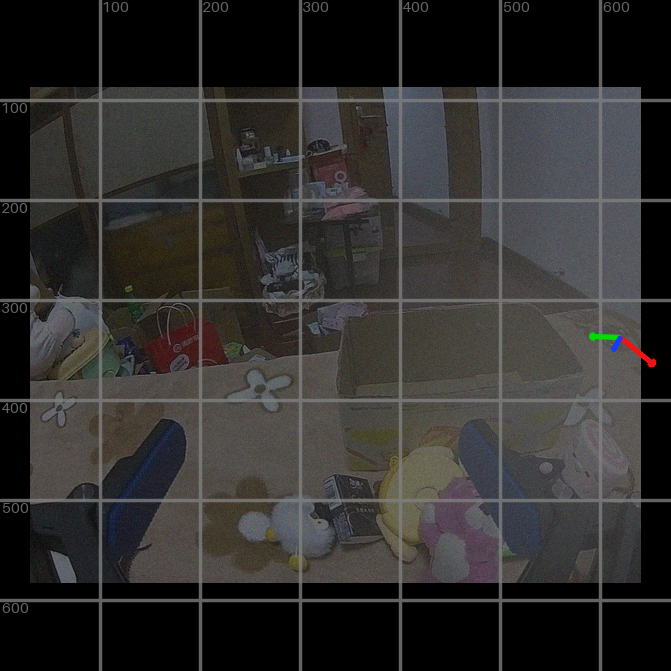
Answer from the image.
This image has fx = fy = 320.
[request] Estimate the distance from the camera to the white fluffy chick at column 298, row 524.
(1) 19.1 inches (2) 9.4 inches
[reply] 2
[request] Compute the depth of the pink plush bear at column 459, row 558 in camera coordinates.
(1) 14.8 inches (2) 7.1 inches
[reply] 2
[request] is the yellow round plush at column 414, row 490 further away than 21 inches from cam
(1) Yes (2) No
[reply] 2
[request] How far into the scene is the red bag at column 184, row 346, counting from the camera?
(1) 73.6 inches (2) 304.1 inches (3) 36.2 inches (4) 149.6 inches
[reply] 3
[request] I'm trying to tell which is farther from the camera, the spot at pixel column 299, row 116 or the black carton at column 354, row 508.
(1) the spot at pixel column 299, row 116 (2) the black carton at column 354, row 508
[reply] 1
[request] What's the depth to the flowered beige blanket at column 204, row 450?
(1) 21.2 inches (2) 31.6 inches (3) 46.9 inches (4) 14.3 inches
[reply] 4
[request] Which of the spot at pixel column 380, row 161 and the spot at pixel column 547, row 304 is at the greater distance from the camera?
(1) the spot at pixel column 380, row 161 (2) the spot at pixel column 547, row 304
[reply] 1
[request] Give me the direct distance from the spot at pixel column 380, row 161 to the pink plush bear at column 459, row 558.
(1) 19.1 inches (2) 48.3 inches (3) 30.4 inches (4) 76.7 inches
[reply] 4
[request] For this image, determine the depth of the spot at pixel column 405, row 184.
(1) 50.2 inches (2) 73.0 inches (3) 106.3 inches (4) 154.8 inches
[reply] 2
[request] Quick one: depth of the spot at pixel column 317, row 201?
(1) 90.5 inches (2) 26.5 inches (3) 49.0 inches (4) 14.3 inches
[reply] 3
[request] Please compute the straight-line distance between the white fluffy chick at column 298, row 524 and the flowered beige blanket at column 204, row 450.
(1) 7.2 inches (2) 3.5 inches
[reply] 1
